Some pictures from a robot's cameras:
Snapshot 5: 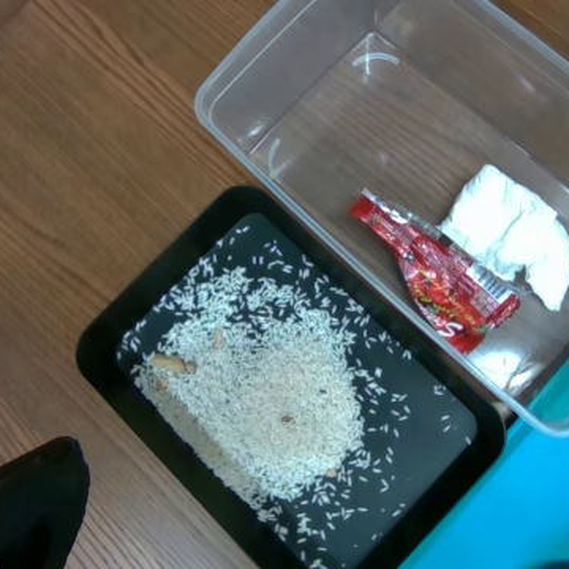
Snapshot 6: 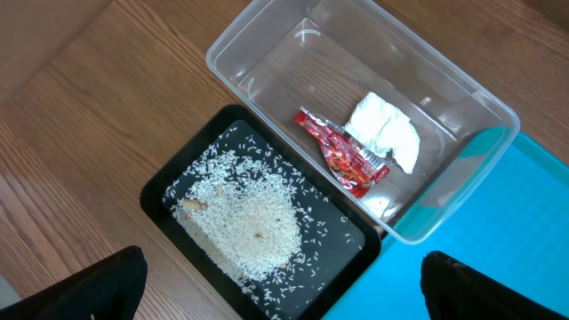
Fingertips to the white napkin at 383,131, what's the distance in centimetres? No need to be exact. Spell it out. thirty-one centimetres
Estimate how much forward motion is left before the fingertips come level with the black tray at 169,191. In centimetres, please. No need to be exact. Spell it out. twenty-eight centimetres
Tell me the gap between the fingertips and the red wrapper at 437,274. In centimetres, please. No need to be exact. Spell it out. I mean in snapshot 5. twenty-nine centimetres
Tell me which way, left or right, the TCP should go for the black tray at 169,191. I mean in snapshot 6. left
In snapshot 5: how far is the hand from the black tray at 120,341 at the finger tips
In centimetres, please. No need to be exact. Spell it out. thirty-six centimetres
